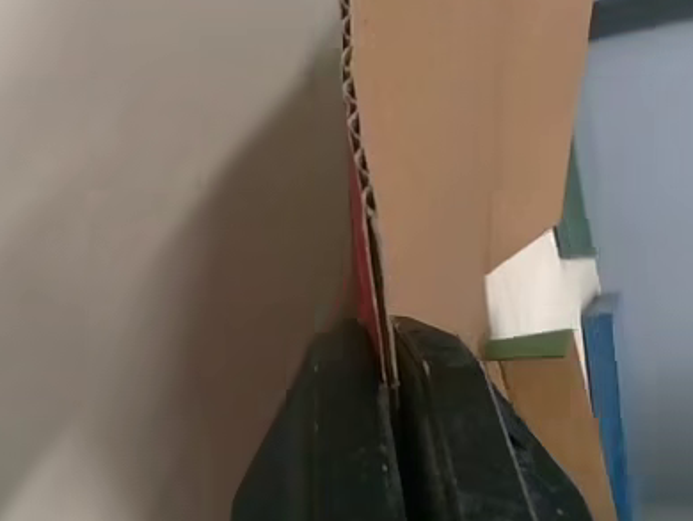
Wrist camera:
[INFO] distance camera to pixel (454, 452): 2.5 inches
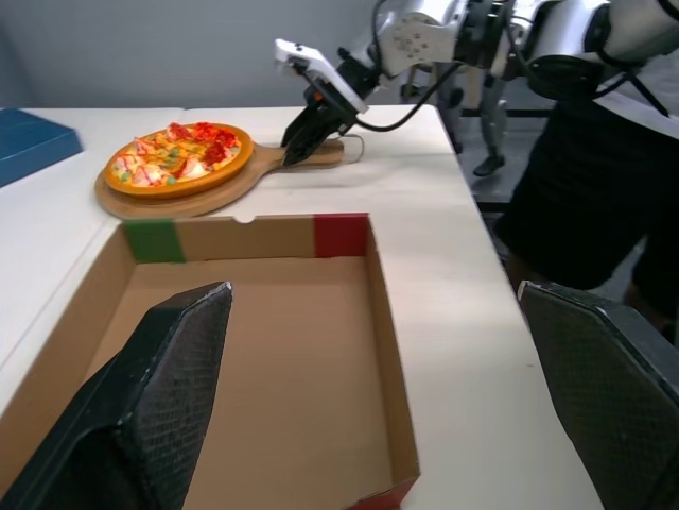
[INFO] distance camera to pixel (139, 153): 18.4 inches
